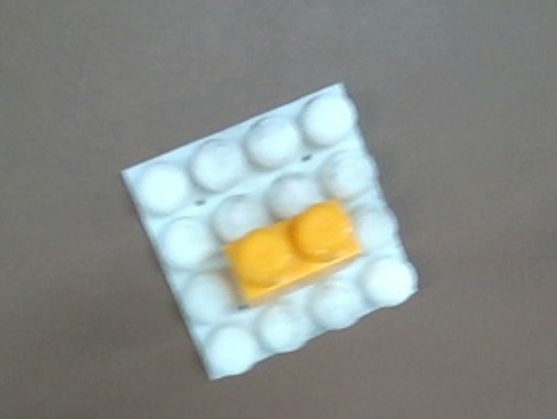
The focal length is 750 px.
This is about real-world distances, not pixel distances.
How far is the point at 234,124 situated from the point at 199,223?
0.06 m

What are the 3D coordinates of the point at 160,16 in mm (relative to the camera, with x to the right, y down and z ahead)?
(-63, -102, 405)

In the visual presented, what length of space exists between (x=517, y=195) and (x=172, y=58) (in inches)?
8.45

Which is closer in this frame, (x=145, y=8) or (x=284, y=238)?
(x=284, y=238)

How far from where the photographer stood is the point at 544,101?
0.45m

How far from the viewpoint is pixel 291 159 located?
405 mm

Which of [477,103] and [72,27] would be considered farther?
[477,103]

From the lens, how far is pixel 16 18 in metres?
0.39

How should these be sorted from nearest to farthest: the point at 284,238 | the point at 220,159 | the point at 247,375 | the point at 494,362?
the point at 284,238 → the point at 220,159 → the point at 247,375 → the point at 494,362

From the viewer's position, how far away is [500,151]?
1.460 feet

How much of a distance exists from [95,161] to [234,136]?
0.08 meters

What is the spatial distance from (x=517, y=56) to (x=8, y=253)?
307mm

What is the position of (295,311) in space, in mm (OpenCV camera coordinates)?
(9, 56, 407)

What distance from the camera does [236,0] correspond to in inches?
16.21

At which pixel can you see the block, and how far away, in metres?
(293,250), 0.365 metres

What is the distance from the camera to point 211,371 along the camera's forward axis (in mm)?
419

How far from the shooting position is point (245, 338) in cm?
40.3

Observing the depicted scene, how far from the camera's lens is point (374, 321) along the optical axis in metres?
0.44
